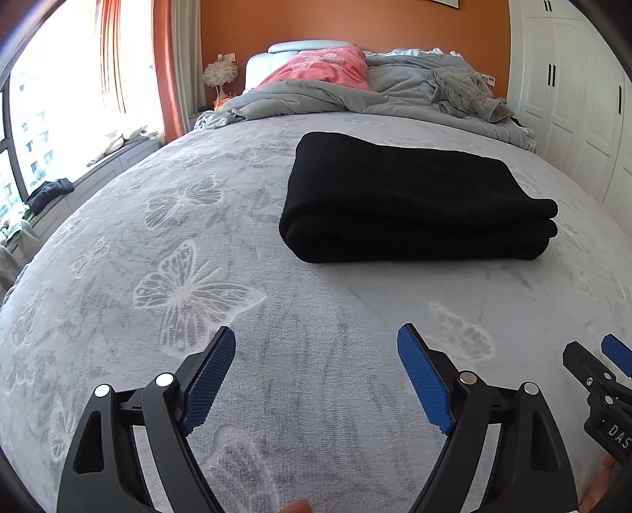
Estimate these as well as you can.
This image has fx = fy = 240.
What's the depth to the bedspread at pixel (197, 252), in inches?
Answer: 9.5 inches
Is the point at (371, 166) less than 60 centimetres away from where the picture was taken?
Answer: yes
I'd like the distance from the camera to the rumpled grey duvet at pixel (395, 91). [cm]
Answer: 100.8 centimetres
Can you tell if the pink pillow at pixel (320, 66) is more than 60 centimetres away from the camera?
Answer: yes
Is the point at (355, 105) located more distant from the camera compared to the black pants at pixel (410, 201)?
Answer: yes
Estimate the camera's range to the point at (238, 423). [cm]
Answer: 12.7 centimetres
